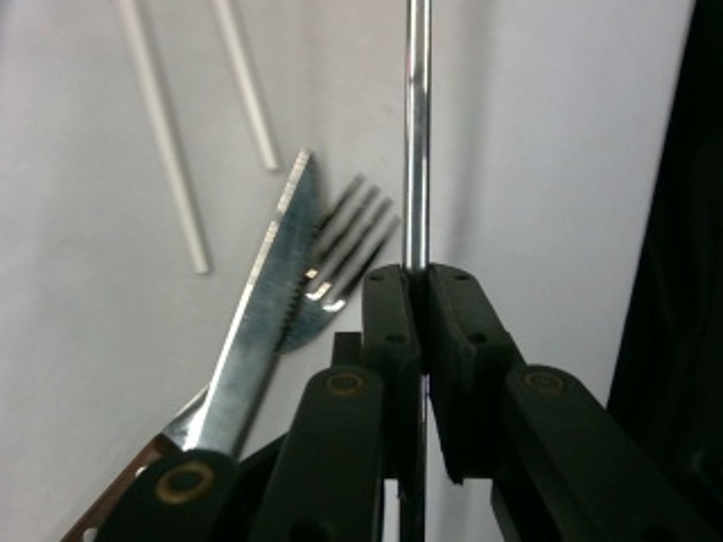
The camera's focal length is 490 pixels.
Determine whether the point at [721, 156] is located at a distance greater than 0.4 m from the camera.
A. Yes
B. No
B
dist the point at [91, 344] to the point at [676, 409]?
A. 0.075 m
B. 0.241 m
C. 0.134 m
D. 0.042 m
B
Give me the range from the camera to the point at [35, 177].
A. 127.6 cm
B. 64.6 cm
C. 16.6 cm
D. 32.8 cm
C
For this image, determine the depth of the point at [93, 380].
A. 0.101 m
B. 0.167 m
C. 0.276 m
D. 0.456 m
B
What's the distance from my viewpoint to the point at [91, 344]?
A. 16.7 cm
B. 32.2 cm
A
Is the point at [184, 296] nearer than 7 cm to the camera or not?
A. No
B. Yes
A
